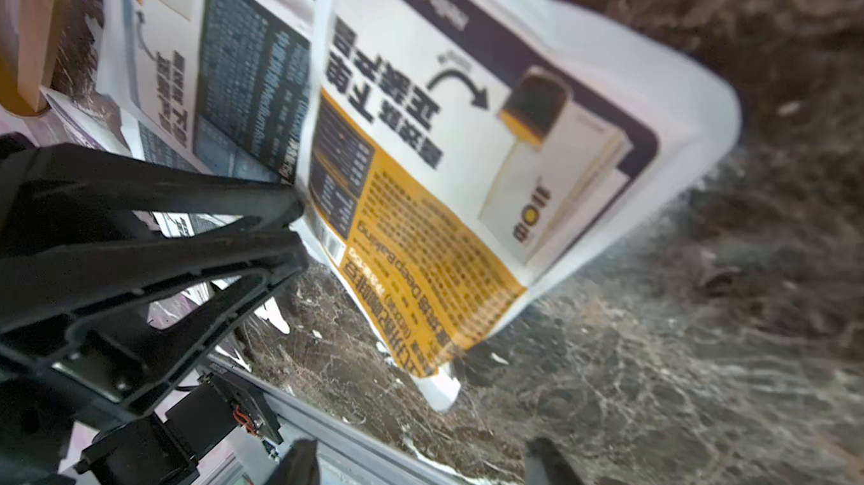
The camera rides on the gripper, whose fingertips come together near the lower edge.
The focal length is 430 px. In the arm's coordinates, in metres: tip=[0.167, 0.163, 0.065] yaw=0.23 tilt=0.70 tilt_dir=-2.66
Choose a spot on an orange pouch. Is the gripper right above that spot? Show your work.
Orange pouch: at (447, 114)
Where the gripper would land: (542, 305)
Error right in the image ≈ -0.023 m
Error up in the image ≈ 0.059 m
Image right, in the arm's axes = (cos(yaw), sin(yaw)) = (cos(0.23), sin(0.23)) = (0.974, 0.228)
Image up, in the arm's axes = (-sin(yaw), cos(yaw)) = (-0.228, 0.974)
Move = error right × image right + error up × image up = -0.023 × (0.974, 0.228) + 0.059 × (-0.228, 0.974) = (-0.036, 0.052) m
Goal = tip + move = (0.167, 0.163) + (-0.036, 0.052) = (0.131, 0.215) m
Distance to move = √((-0.036)² + 0.052²) = 0.063 m
Lined up (within 0.02 m)? 0.063 ≥ 0.02, so no
